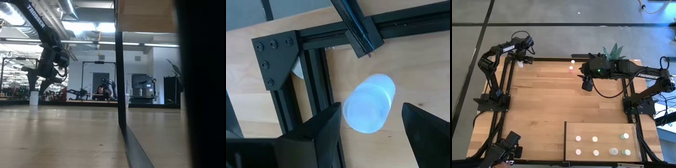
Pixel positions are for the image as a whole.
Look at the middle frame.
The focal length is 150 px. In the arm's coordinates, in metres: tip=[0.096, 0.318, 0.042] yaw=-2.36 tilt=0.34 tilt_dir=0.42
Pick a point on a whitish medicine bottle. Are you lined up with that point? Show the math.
Whitish medicine bottle: pixel (368, 107)
Spot straight below the gripper: (372, 111)
Offset right in the image ≈ -0.003 m
Offset up in the image ≈ 0.004 m
Image right, in the arm's axes = (cos(yaw), sin(yaw)) = (cos(-2.36), sin(-2.36)) = (-0.710, -0.704)
Image up, in the arm's axes = (-sin(yaw), cos(yaw)) = (0.704, -0.710)
Move = offset right × image right + offset up × image up = -0.003 × (-0.710, -0.704) + 0.004 × (0.704, -0.710) = (0.005, -0.001) m
New position = tip + move = (0.096, 0.318) + (0.005, -0.001) = (0.101, 0.317) m
Length of the move = √(0.005² + (-0.001)²) = 0.005 m
Lined up (within 0.02 m)? 0.005 < 0.02, so yes
